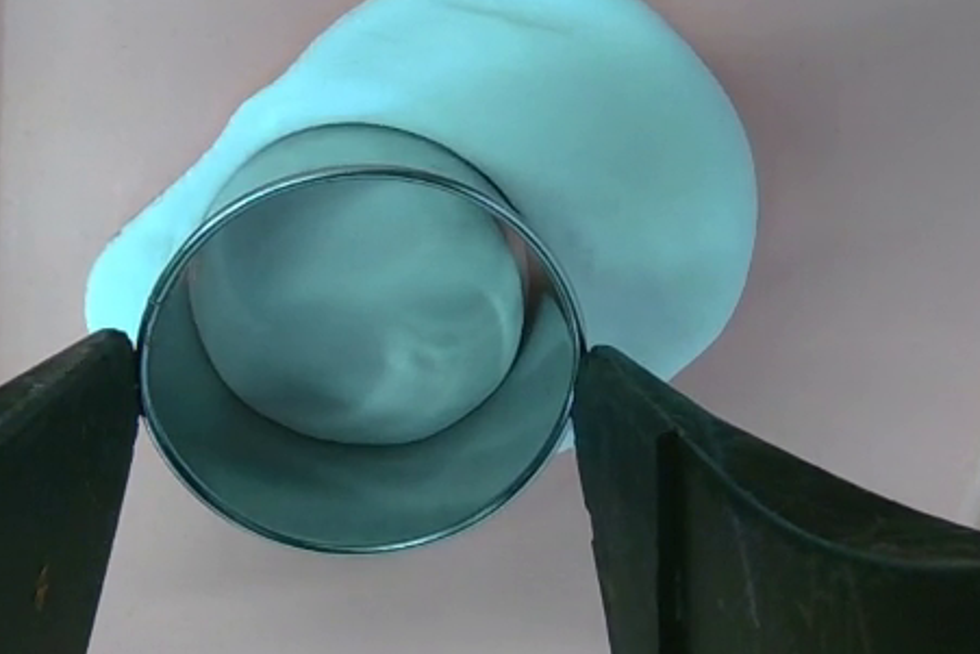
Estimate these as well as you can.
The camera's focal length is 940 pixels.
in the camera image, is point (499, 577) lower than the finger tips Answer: yes
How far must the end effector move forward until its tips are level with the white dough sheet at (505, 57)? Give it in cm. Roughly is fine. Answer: 4
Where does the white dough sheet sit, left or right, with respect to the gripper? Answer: right
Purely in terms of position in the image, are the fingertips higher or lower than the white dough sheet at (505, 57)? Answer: lower
